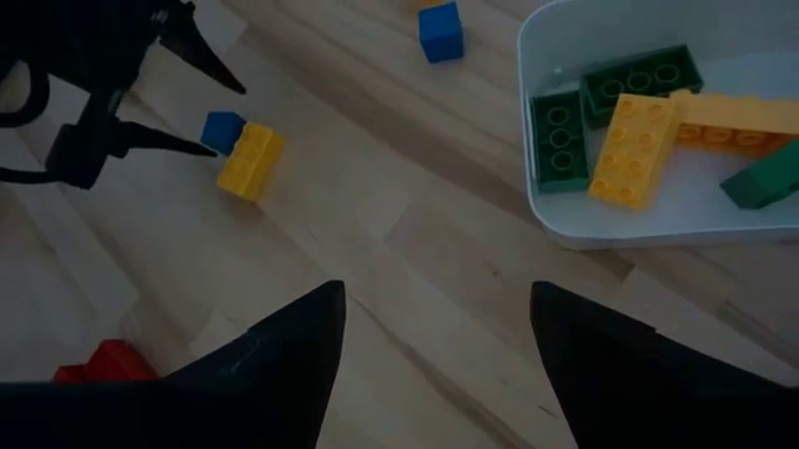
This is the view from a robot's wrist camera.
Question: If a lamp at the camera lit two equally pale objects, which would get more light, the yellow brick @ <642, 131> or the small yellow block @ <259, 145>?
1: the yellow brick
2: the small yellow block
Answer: 1

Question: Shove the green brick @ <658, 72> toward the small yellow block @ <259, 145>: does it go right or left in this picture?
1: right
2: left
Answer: 2

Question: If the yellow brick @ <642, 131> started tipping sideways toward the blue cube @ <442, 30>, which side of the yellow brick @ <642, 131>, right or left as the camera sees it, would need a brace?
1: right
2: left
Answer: 2

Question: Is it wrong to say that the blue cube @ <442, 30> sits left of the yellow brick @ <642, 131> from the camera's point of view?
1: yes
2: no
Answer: 2

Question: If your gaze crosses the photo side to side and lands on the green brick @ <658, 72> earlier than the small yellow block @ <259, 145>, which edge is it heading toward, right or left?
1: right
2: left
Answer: 2

